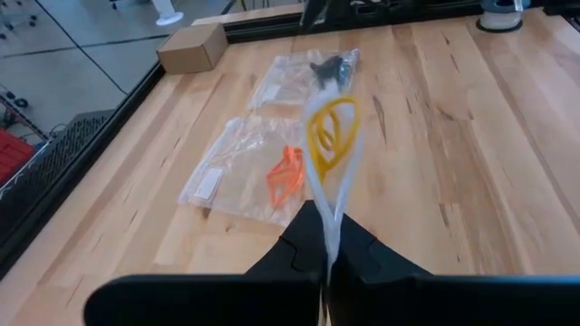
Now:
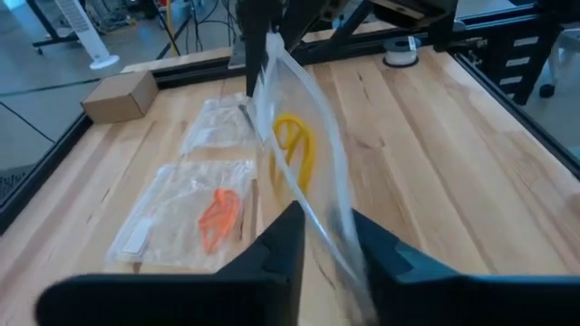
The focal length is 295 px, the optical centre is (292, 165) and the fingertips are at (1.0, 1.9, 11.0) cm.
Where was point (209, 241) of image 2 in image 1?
[277, 196]
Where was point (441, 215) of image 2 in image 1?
[539, 200]
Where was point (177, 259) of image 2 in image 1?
[245, 210]
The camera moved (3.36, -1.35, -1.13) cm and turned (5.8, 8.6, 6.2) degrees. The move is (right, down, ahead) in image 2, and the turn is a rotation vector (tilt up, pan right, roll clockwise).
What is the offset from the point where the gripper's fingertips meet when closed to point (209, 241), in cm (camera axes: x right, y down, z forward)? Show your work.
Match in image 1: (277, 196)
Lens distortion: small
Corrected for the turn = (277, 196) rotated by (-5.8, -8.6, -6.2) degrees = (237, 231)
Parallax in x = 237 − 209 = 28 px
Pixels from centre = 237 − 292 = -55 px
Depth = (focal length × move right − pixels from centre × move ahead) ÷ parallax = (295 × 3.36 − (-55) × (-1.13)) ÷ 28 = (991.2 − 62.15) ÷ 28 = 929.05 ÷ 28 = 33.2 cm
Right of the camera = (x − centre x) × depth ÷ focal length = (209 − 292) × 33.2 ÷ 295 = -9.3 cm
Down from the camera = (y − centre y) × depth ÷ focal length = (241 − 165) × 33.2 ÷ 295 = 8.6 cm
From the fingertips = (right, down, depth) − fingertips = (-9.3, 8.6, 33.2) − (1.0, 1.9, 11.0) = (-10.3, 6.7, 22.2) cm
Would the fingertips close on that exact spot? no
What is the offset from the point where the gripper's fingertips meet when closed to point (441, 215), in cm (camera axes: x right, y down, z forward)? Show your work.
Match in image 1: (539, 200)
Lens distortion: small
Corrected for the turn = (539, 200) rotated by (-5.8, -8.6, -6.2) degrees = (478, 203)
Parallax in x = 478 − 441 = 37 px
Pixels from centre = 478 − 292 = 186 px
Depth = (focal length × move right − pixels from centre × move ahead) ÷ parallax = (295 × 3.36 − 186 × (-1.13)) ÷ 37 = (991.2 − (-210.18)) ÷ 37 = 1201.38 ÷ 37 = 32.5 cm
Right of the camera ≈ 16.7 cm
Down from the camera ≈ 5.6 cm
From the fingertips = (right, down, depth) − fingertips = (16.7, 5.6, 32.5) − (1.0, 1.9, 11.0) = (15.7, 3.7, 21.5) cm
Would the fingertips close on that exact spot? no
